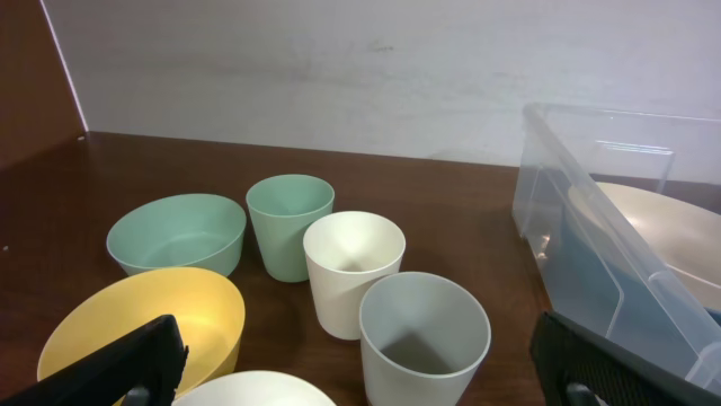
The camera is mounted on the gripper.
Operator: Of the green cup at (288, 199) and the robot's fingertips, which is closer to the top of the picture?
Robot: The green cup at (288, 199)
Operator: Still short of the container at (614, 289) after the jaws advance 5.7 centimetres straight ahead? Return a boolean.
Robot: True
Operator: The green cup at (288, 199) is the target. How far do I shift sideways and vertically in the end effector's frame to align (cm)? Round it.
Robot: left by 7 and down by 9
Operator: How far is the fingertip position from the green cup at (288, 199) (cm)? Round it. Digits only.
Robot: 29
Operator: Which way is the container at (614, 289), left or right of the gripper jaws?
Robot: right
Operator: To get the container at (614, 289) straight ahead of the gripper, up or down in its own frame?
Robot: down
